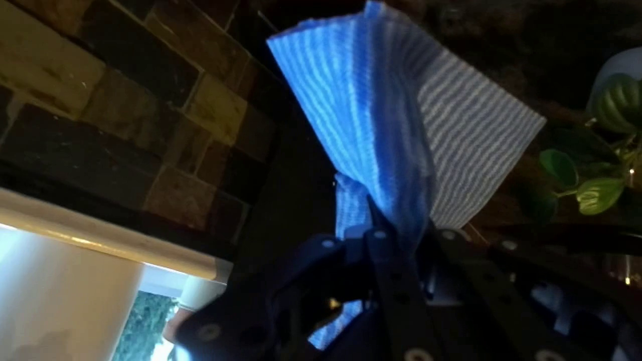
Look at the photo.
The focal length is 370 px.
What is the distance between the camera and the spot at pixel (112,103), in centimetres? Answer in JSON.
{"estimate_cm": 28}
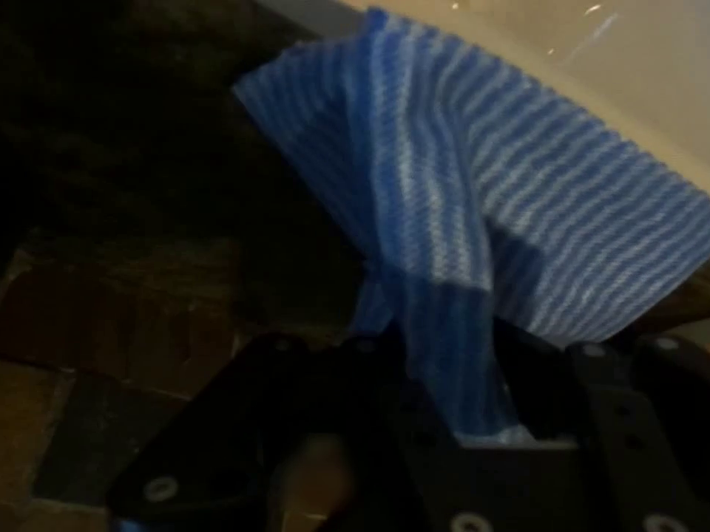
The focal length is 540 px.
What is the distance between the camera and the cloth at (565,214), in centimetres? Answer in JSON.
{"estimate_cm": 16}
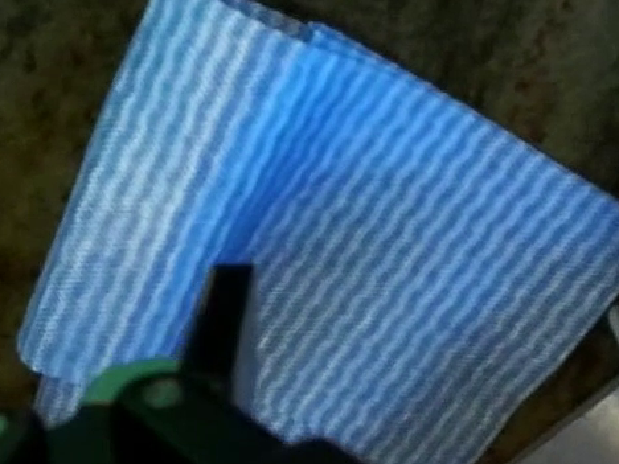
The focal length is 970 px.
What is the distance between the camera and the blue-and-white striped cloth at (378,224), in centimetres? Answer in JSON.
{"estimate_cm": 31}
